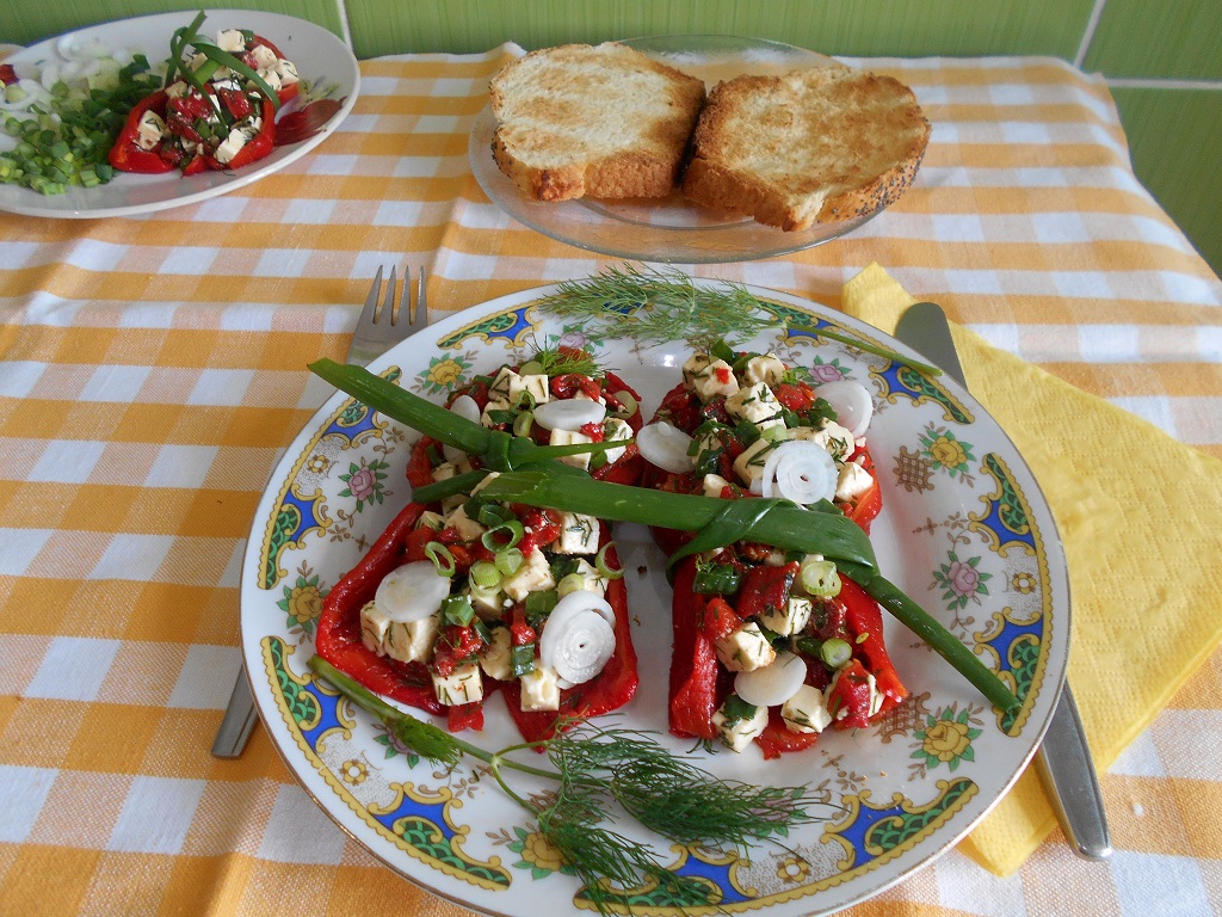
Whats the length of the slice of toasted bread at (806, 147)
It measures roughly 10.6 cm.
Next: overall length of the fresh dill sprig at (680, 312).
I'd say 15.0 cm.
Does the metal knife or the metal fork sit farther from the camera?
I think the metal fork.
